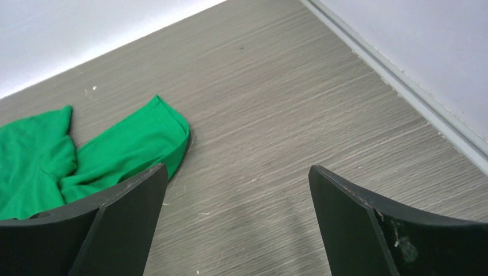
Q: Tell me the sideways offset of the green cloth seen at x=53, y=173 relative to the end effector. (Unit: inches) Round it.
A: 9 inches left
Q: I need the approach-axis distance from the fingertips to the green cloth. (Unit: inches) Round it.
A: 3 inches
